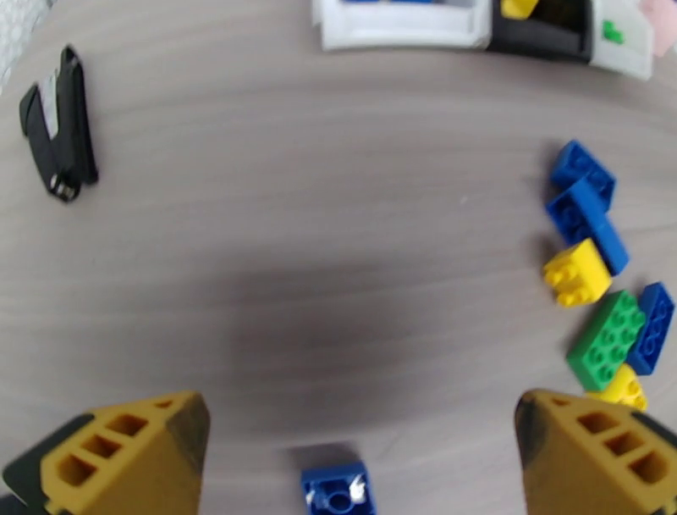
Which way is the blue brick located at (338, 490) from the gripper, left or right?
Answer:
Left
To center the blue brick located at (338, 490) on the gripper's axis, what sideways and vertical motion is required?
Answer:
Left 0.4 inches; down 3.2 inches
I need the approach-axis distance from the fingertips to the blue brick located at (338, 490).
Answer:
0.4 inches
